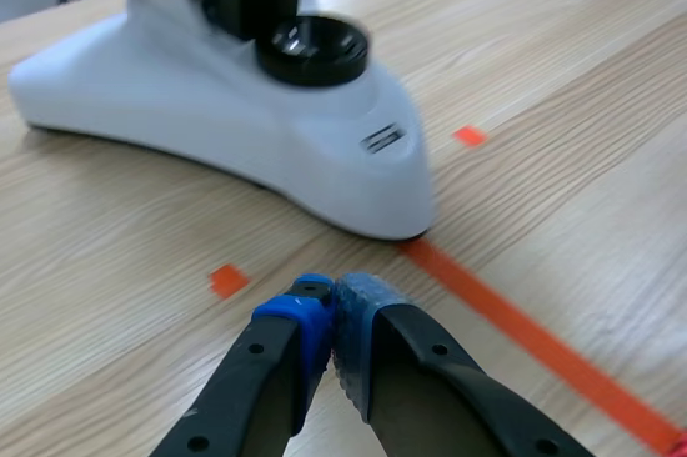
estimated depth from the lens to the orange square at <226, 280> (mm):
275
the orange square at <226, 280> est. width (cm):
2.0
